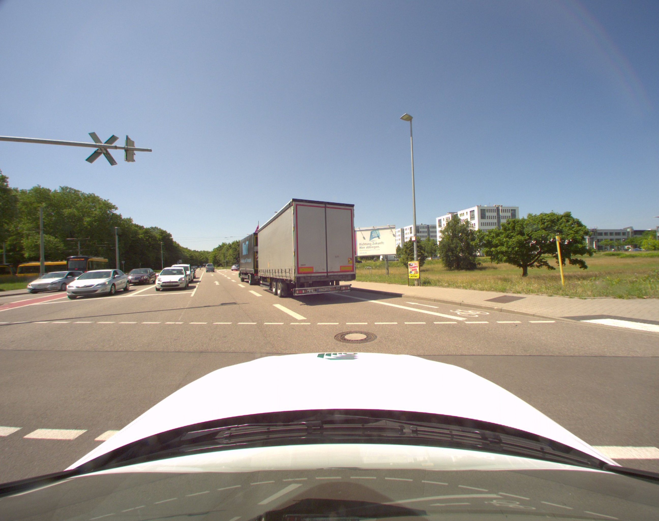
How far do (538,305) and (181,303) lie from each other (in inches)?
497

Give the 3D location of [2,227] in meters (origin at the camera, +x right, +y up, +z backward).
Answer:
(-49.65, 4.61, -36.94)

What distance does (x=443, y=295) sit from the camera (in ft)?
30.6

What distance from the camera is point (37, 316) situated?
8.16 metres

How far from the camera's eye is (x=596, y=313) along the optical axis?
5794 mm

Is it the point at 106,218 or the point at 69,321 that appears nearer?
the point at 69,321

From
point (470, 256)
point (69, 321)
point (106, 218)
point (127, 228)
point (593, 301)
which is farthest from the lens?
point (127, 228)

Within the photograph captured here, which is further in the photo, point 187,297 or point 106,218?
point 106,218

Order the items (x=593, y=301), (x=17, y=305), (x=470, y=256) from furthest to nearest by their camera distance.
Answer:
(x=470, y=256), (x=17, y=305), (x=593, y=301)

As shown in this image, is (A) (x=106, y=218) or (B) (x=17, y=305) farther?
(A) (x=106, y=218)

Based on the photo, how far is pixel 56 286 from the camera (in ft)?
61.1

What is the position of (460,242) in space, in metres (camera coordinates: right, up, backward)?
(28.54, 3.75, -55.74)

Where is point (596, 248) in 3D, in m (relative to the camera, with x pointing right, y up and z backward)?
(23.75, 0.94, -22.29)

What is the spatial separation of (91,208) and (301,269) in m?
88.4

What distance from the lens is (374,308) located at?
25.6 ft

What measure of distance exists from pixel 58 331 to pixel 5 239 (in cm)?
4790

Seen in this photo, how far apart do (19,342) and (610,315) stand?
13014 millimetres

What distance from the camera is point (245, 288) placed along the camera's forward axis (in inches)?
661

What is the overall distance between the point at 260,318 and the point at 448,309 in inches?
214

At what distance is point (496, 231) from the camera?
26102 millimetres

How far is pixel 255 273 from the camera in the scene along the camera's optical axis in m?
16.7

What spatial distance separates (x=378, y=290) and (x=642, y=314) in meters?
7.98

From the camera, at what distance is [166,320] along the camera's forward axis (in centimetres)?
700
